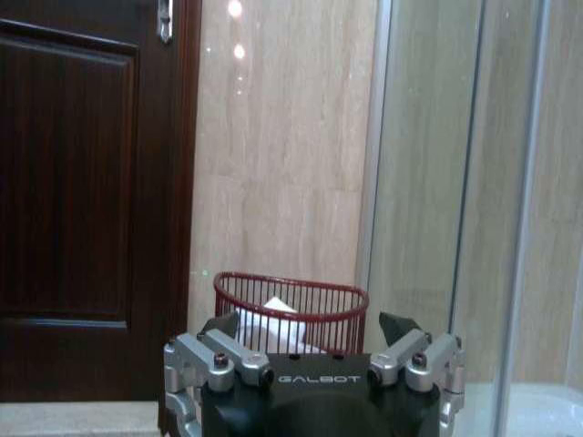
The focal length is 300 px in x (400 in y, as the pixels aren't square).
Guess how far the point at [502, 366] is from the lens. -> 444 mm
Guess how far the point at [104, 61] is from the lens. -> 819 mm
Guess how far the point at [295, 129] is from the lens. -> 818 mm
